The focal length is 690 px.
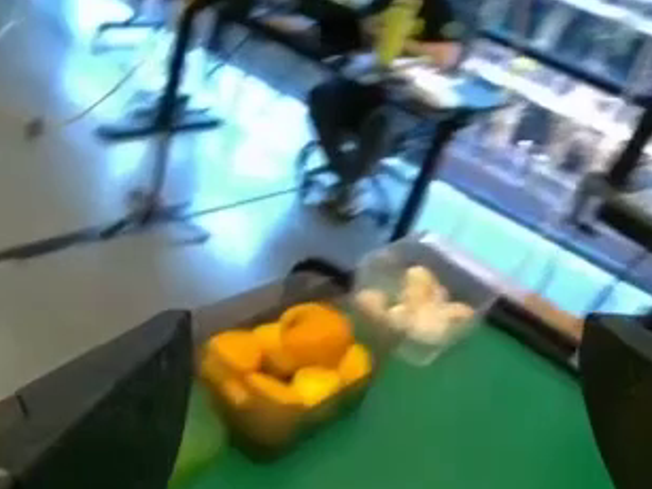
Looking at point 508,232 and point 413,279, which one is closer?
point 413,279

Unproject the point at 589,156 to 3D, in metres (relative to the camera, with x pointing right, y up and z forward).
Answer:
(1.274, 0.428, 3.314)

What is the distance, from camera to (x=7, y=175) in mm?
2498

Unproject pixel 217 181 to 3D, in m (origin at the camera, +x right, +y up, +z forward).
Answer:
(-0.467, 0.271, 2.963)

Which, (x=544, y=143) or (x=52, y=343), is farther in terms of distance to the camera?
(x=544, y=143)

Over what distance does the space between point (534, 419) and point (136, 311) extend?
60.19 inches

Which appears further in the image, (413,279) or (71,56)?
(71,56)

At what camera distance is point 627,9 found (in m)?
3.08

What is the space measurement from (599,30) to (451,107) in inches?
55.82

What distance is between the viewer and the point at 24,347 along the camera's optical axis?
71.61 inches

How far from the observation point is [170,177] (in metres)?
2.87

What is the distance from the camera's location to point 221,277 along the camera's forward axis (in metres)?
2.38

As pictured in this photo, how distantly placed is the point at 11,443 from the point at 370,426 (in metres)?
0.66

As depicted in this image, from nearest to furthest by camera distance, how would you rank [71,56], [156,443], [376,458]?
1. [156,443]
2. [376,458]
3. [71,56]

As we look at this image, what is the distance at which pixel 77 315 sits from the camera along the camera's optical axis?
198.7cm

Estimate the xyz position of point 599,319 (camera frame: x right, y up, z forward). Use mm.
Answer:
(41, -11, 104)

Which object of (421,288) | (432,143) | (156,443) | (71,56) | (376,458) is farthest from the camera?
(71,56)

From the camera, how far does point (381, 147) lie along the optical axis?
9.045ft

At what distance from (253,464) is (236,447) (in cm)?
2.1

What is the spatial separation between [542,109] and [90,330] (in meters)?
2.41

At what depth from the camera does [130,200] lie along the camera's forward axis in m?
2.62

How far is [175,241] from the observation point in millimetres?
2471

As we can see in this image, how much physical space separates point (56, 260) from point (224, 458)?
5.719 ft
